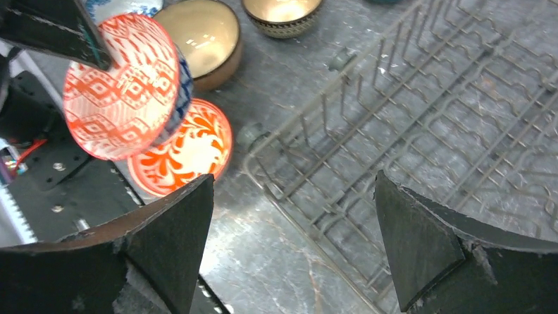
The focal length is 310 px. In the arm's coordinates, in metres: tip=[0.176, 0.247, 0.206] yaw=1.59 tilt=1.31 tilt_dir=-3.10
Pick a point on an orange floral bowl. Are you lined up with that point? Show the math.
Orange floral bowl: at (194, 154)
Going straight down, the gripper lands at: (312, 235)
Gap right in the picture ≈ -0.139 m
Gap up in the picture ≈ 0.094 m
Picture right, in the arm's axes = (cos(yaw), sin(yaw)) = (cos(1.59), sin(1.59)) = (-0.019, 1.000)
Picture up, in the arm's axes = (-sin(yaw), cos(yaw)) = (-1.000, -0.019)
Move = gap right × picture right + gap up × picture up = -0.139 × (-0.019, 1.000) + 0.094 × (-1.000, -0.019) = (-0.091, -0.141) m
Goal = tip + move = (0.176, 0.247) + (-0.091, -0.141) = (0.085, 0.106) m
Distance to move = √((-0.091)² + (-0.141)²) = 0.168 m
Lined up (within 0.02 m)? 0.168 ≥ 0.02, so no
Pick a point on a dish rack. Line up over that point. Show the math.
Dish rack: at (457, 109)
Going straight down, the gripper lands at: (312, 235)
Gap right in the picture ≈ 0.181 m
Gap up in the picture ≈ 0.146 m
Picture right, in the arm's axes = (cos(yaw), sin(yaw)) = (cos(1.59), sin(1.59)) = (-0.019, 1.000)
Picture up, in the arm's axes = (-sin(yaw), cos(yaw)) = (-1.000, -0.019)
Move = gap right × picture right + gap up × picture up = 0.181 × (-0.019, 1.000) + 0.146 × (-1.000, -0.019) = (-0.149, 0.178) m
Goal = tip + move = (0.176, 0.247) + (-0.149, 0.178) = (0.027, 0.425) m
Distance to move = √((-0.149)² + 0.178²) = 0.232 m
Lined up before moving (within 0.02 m)? 0.232 ≥ 0.02, so no
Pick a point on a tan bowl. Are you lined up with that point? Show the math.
Tan bowl: at (198, 20)
Going straight down, the gripper lands at: (312, 235)
Gap right in the picture ≈ -0.146 m
Gap up in the picture ≈ 0.276 m
Picture right, in the arm's axes = (cos(yaw), sin(yaw)) = (cos(1.59), sin(1.59)) = (-0.019, 1.000)
Picture up, in the arm's axes = (-sin(yaw), cos(yaw)) = (-1.000, -0.019)
Move = gap right × picture right + gap up × picture up = -0.146 × (-0.019, 1.000) + 0.276 × (-1.000, -0.019) = (-0.273, -0.151) m
Goal = tip + move = (0.176, 0.247) + (-0.273, -0.151) = (-0.097, 0.096) m
Distance to move = √((-0.273)² + (-0.151)²) = 0.312 m
Lined up (within 0.02 m)? 0.312 ≥ 0.02, so no
